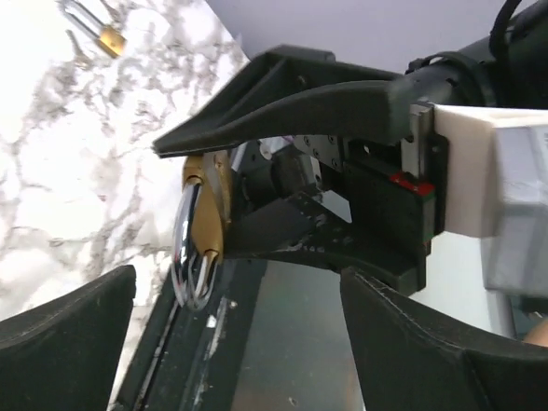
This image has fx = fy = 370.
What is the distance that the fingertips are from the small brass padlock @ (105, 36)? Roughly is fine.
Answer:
40cm.
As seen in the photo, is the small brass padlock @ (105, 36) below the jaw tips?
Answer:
No.
